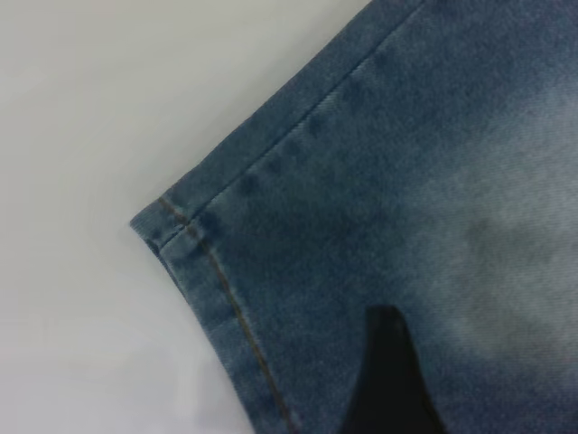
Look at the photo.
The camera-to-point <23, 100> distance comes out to 242 millimeters.
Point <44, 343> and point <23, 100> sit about 104 millimeters from each other.
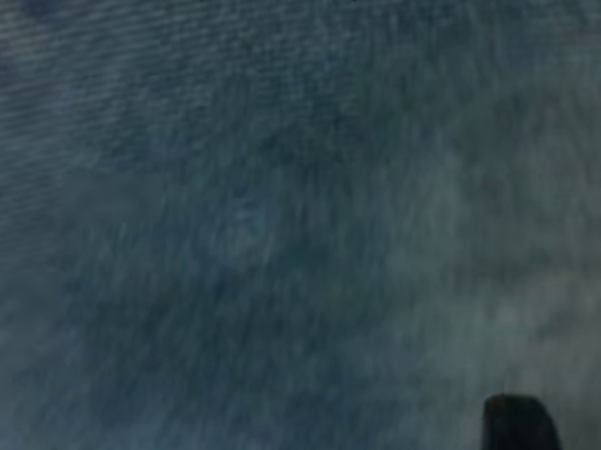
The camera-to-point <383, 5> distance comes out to 133 millimeters.
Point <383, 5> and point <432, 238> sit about 35 millimeters from each other.
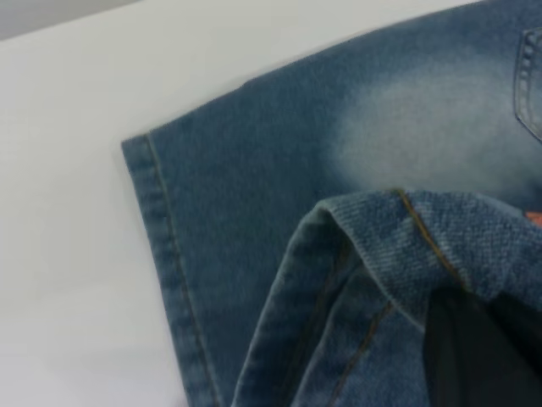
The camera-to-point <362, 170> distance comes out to 316 millimeters.
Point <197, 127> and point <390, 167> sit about 123 millimeters from each other.
